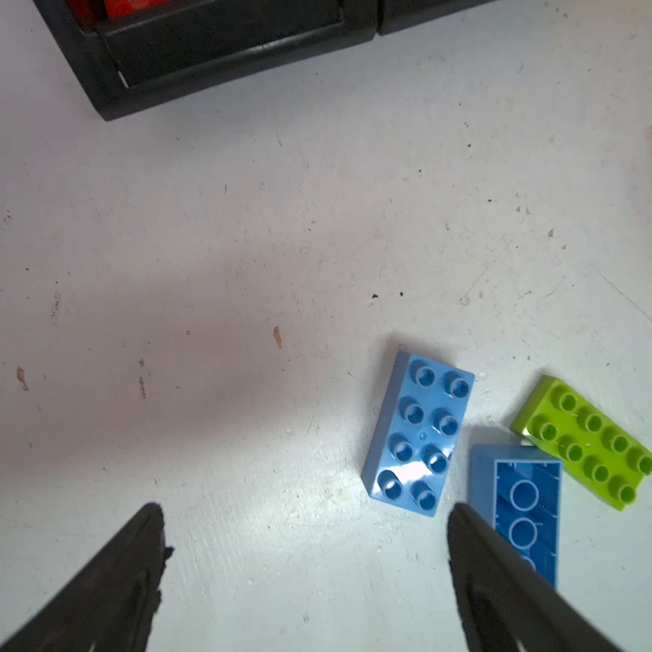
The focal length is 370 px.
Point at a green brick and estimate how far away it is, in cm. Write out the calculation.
Position in the image: (564, 424)
Edges: (528, 398), (639, 483)
Size in the image = sqrt((639 - 528)^2 + (483 - 398)^2) = 140 px
Actual size ≈ 6.6 cm
Distance from the camera = focal length * actual size / size in the image = 370 * 6.6 / 140 = 17.4 cm
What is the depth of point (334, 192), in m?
0.180
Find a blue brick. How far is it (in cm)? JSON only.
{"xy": [430, 388], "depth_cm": 16.0}
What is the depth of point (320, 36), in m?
0.148
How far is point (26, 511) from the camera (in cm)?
17.5
